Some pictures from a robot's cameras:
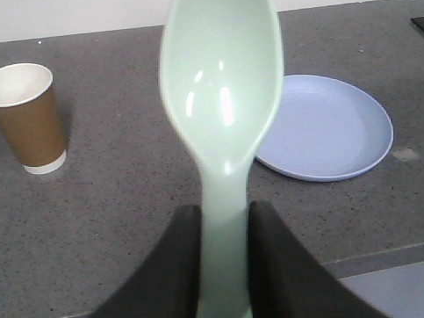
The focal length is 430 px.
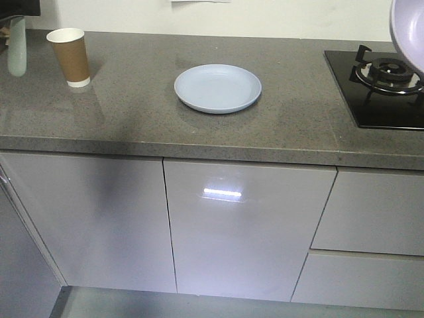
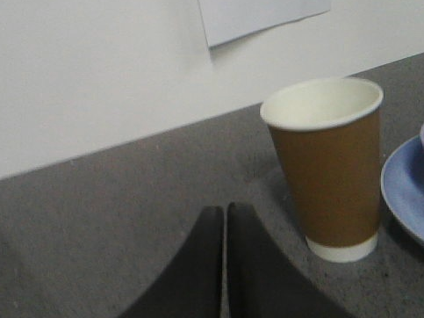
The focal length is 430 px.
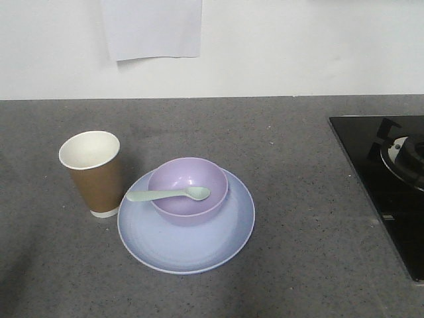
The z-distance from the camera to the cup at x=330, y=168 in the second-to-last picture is 297 millimetres.
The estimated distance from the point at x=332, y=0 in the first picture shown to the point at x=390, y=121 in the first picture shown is 426 millimetres.
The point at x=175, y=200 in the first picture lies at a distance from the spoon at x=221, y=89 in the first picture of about 428 millimetres.
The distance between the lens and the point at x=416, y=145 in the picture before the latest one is 396 millimetres.
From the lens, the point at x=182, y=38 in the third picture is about 608 millimetres away.
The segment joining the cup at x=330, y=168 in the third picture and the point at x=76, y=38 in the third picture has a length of 427 millimetres.
